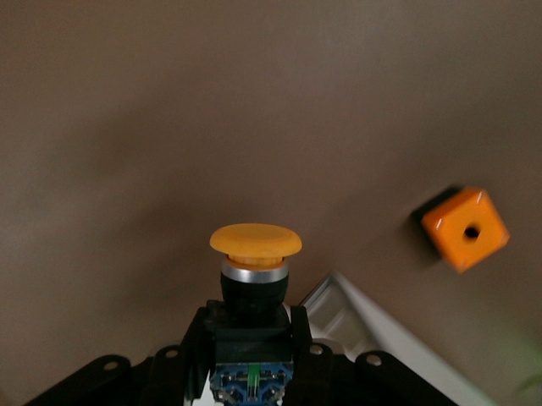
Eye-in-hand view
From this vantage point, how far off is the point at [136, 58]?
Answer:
about 392 millimetres
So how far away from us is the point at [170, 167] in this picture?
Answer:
about 423 millimetres
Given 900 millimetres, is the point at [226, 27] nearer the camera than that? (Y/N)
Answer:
Y
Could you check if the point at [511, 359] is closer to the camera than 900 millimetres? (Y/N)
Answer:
Y
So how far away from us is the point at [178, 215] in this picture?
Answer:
about 438 millimetres
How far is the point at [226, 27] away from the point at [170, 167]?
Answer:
about 185 millimetres
